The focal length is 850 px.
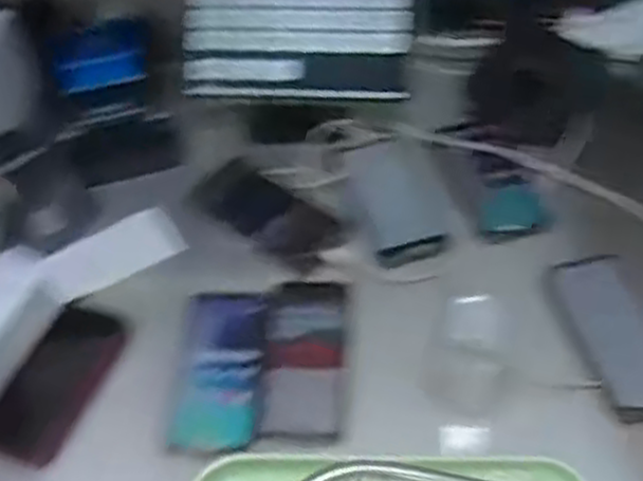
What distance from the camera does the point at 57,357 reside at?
2.646 ft

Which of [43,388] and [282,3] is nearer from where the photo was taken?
[43,388]

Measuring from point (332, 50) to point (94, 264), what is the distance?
13.98 inches

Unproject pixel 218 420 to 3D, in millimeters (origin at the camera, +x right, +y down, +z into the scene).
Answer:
(-91, 158, 746)

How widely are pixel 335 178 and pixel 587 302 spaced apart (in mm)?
304

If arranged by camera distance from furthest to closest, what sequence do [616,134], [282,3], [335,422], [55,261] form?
[616,134], [282,3], [55,261], [335,422]

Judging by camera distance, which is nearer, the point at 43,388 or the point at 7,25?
the point at 43,388

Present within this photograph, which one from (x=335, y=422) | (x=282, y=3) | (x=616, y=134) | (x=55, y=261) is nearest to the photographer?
(x=335, y=422)

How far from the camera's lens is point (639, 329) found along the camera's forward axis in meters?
0.782

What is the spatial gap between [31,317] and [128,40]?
341 millimetres

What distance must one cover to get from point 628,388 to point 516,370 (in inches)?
3.95

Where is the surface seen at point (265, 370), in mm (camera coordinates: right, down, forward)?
(-51, 120, 781)

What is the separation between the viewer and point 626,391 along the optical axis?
762mm

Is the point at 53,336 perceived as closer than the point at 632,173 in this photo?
Yes

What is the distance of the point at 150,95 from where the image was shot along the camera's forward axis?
0.999 meters

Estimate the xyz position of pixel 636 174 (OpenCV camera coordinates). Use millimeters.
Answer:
(421, -88, 1143)

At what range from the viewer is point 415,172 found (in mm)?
944

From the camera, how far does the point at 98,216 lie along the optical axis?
37.99 inches

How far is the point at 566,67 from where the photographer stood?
1061 millimetres

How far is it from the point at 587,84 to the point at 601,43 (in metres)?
0.051

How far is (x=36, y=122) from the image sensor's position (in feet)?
2.972

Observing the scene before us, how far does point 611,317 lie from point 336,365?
26.1 centimetres

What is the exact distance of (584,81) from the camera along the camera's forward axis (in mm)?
1068
